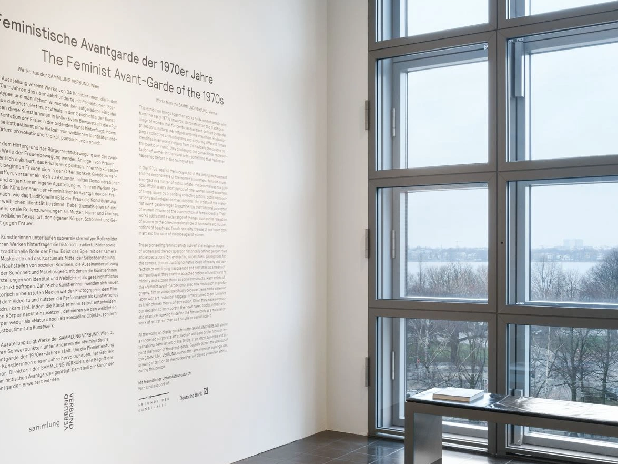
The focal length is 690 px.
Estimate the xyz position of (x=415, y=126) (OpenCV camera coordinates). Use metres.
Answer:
(0.82, -0.81, 5.32)

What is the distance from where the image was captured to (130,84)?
379 cm

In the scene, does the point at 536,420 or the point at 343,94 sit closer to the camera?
the point at 536,420

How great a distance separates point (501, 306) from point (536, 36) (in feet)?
6.19

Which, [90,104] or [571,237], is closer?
[90,104]

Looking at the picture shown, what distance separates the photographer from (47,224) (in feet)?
10.8

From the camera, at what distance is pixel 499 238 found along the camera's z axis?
489 centimetres

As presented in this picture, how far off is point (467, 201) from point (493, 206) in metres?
0.23

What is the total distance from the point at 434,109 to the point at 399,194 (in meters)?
0.69

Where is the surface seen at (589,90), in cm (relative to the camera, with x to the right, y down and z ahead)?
(186, -94, 466)

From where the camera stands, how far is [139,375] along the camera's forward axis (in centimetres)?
380

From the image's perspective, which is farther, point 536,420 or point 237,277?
point 237,277

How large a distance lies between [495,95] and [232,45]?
188cm

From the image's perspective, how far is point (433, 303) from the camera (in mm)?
5085

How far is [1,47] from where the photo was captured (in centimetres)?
311

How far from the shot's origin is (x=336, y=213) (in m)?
5.54

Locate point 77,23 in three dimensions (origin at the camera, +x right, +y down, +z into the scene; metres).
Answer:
(-1.19, -1.07, 3.50)

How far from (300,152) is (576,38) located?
2073mm

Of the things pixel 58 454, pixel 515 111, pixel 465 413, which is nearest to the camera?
pixel 58 454

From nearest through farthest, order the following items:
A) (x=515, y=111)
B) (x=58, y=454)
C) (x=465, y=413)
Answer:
(x=58, y=454) → (x=465, y=413) → (x=515, y=111)

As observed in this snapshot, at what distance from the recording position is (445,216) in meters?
5.15

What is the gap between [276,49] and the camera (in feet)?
16.5

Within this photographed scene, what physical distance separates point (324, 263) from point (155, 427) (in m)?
2.12
